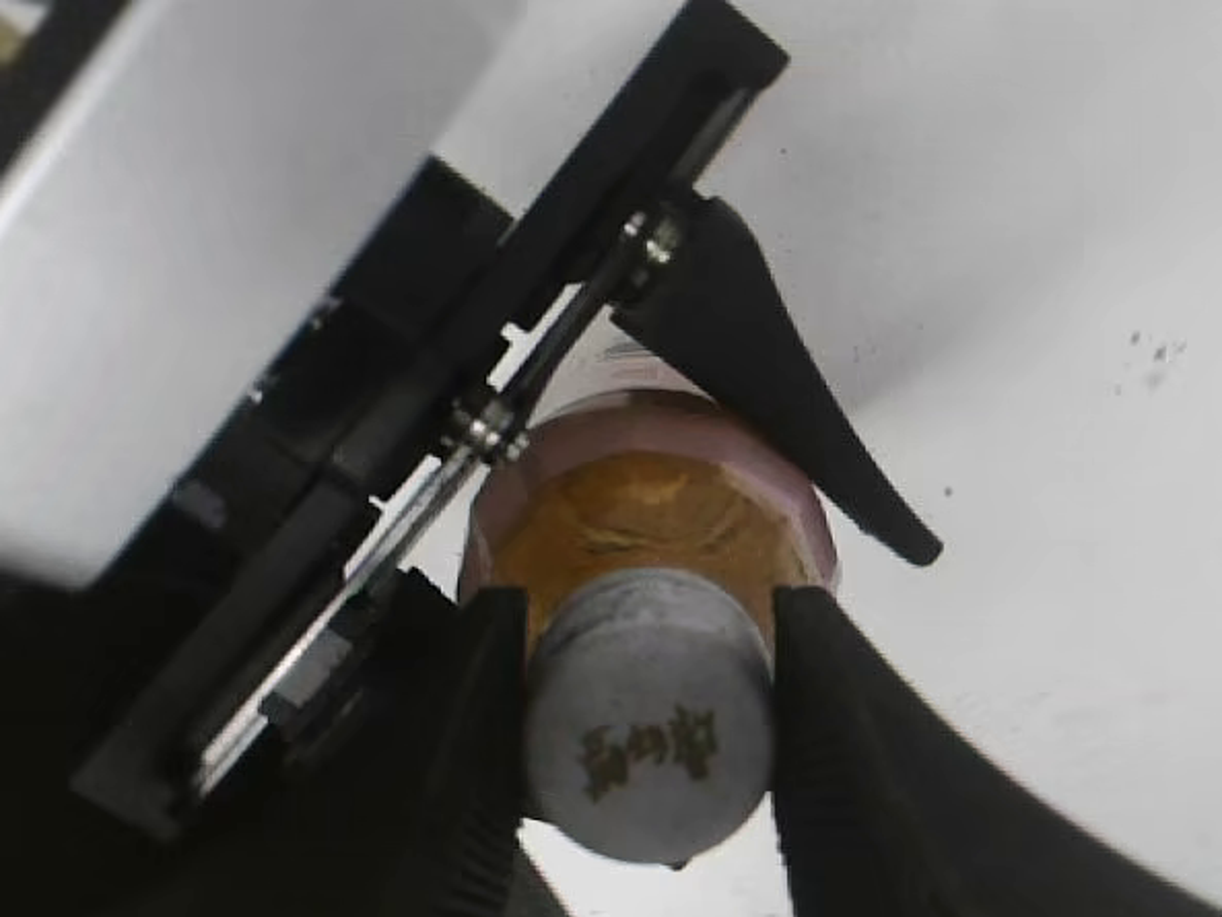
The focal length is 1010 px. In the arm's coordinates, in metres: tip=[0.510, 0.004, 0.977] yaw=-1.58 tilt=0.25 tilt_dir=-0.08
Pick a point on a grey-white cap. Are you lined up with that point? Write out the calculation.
Grey-white cap: pixel (652, 691)
Going straight down, the gripper lands at: (654, 669)
Gap right in the image ≈ -0.001 m
Gap up in the image ≈ 0.004 m
Image right, in the arm's axes = (cos(yaw), sin(yaw)) = (cos(-1.58), sin(-1.58)) = (-0.009, -1.000)
Image up, in the arm's axes = (-sin(yaw), cos(yaw)) = (1.000, -0.009)
Move = gap right × image right + gap up × image up = -0.001 × (-0.009, -1.000) + 0.004 × (1.000, -0.009) = (0.004, 0.001) m
New position = tip + move = (0.510, 0.004) + (0.004, 0.001) = (0.514, 0.005) m
Distance to move = √(0.004² + 0.001²) = 0.004 m
Lined up (within 0.02 m)? 0.004 < 0.02, so yes
